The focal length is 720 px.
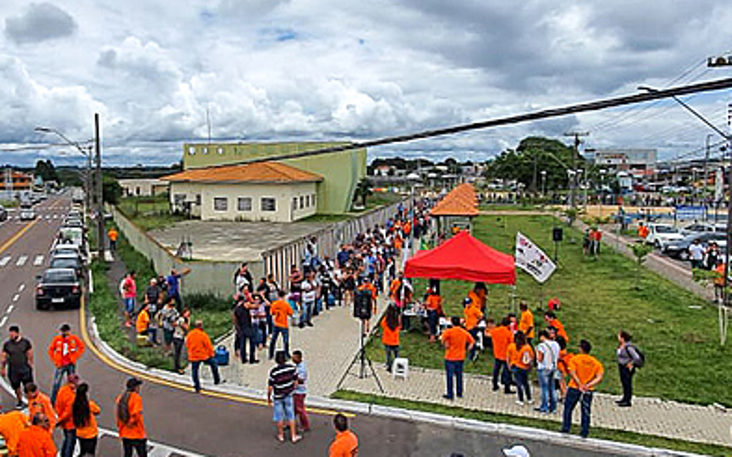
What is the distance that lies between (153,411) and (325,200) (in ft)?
150

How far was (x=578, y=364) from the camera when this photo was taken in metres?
11.8

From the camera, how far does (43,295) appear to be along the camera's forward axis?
22903 mm

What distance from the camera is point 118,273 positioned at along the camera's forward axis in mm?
31778

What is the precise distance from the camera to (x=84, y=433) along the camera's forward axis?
914 centimetres

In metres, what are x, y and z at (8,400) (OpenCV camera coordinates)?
(-7.23, 3.46, 13.40)

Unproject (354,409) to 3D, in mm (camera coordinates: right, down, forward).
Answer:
(-233, 3339, 13037)

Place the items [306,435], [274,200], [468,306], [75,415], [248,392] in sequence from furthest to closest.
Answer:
[274,200]
[468,306]
[248,392]
[306,435]
[75,415]

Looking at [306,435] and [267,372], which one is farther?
[267,372]

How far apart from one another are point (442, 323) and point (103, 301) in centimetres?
1221

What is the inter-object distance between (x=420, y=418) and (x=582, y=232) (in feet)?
154

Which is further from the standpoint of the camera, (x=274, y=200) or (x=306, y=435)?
(x=274, y=200)

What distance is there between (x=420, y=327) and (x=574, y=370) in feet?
26.9

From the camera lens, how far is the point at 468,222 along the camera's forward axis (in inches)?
2340

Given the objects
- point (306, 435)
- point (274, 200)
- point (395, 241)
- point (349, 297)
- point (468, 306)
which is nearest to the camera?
point (306, 435)

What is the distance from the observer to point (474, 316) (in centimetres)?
1649

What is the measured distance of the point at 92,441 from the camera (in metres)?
9.14

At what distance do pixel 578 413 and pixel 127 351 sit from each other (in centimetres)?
1032

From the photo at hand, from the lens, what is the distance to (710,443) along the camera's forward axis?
1198cm

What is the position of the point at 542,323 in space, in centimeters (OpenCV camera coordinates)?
(505, 284, 2168)

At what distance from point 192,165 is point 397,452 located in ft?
169

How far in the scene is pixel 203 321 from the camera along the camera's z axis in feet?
65.7
